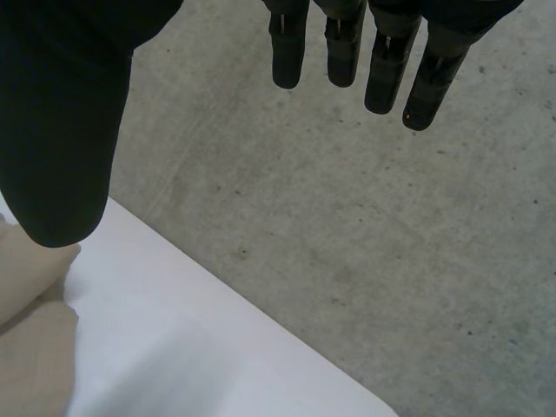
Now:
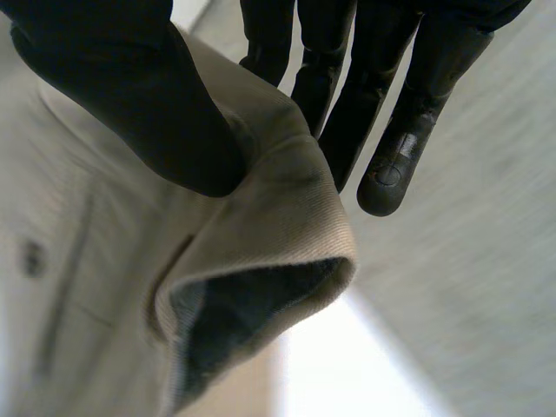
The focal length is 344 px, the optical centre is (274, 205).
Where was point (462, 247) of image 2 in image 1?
[313, 210]
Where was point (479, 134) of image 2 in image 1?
[301, 97]
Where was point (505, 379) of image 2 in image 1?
[377, 323]
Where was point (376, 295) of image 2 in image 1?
[247, 282]
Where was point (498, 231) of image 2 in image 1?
[339, 187]
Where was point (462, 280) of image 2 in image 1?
[321, 242]
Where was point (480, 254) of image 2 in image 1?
[330, 212]
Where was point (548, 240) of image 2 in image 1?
[380, 184]
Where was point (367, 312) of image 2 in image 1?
[241, 302]
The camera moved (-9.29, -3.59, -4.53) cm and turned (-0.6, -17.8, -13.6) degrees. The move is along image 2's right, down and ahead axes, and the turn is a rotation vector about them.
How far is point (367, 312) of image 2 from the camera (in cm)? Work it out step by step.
Same point in image 1: (241, 302)
Lens distortion: small
Without the rotation = (241, 302) rotated by (0.6, 17.8, 13.6) degrees = (326, 301)
Parallax in x = 326 - 367 = -41 px
Pixels from centre = 326 - 274 = 52 px
Depth = (focal length * move right - pixels from centre * move ahead) / parallax = (344 * (-9.29) - 52 * (-4.53)) / (-41) = (-3195.76 - (-235.56)) / (-41) = -2960.2 / (-41) = 72.2 cm
